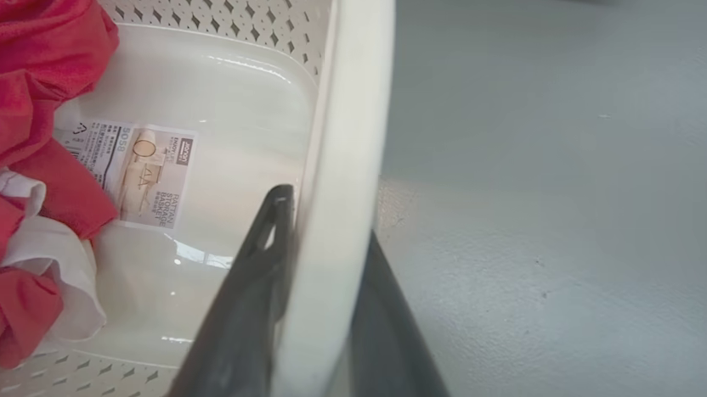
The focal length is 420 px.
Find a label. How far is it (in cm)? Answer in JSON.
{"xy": [137, 157], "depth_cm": 21.3}
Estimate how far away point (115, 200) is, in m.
0.208
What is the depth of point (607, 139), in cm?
20.9
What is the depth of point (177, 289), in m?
0.205
